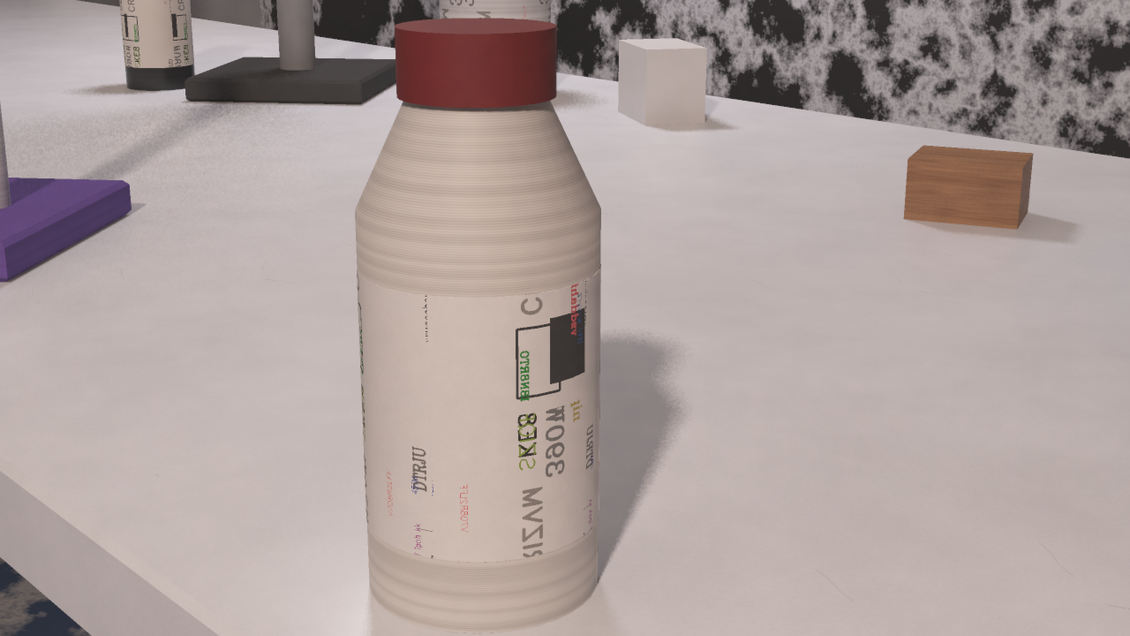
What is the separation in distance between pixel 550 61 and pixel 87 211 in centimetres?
36.7

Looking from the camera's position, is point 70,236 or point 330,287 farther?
point 70,236

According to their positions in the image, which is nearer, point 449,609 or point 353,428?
point 449,609

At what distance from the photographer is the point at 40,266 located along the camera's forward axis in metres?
0.548

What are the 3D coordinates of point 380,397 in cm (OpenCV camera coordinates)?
(-3.5, 1.5, 28.0)

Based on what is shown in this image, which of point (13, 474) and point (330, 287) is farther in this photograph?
point (330, 287)

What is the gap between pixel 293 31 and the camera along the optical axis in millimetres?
964

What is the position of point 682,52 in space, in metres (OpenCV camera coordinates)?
(0.067, -0.152, 0.848)

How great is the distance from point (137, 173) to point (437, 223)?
492mm

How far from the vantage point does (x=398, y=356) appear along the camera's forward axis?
0.273m

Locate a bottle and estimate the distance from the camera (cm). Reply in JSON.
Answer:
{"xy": [479, 336], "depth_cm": 26.7}

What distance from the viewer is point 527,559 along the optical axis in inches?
11.12

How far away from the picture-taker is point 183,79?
0.992 meters

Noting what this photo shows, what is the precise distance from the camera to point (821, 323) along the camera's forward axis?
0.480 metres

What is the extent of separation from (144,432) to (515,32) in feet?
0.584

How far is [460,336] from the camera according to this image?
267 mm

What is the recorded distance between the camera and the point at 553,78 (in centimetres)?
27.3

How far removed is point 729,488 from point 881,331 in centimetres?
14.0
